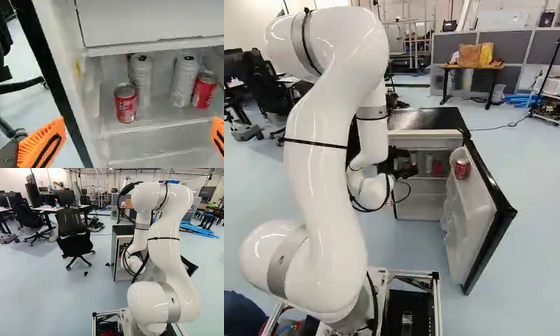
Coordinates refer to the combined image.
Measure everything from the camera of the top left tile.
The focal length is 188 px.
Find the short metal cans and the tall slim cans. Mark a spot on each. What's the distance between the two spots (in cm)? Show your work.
Short metal cans: pixel (124, 103), depth: about 46.1 cm
Tall slim cans: pixel (184, 81), depth: about 48.8 cm
Gap across the image: about 16.3 cm
Depth gap = 48.8 - 46.1 = 2.7 cm
Distance = sqrt(gap across the image^2 + depth gap^2) = sqrt(16.3^2 + 2.7^2) = 16.5 cm
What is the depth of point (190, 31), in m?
0.333
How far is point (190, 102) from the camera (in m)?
0.561
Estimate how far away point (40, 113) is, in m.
1.019
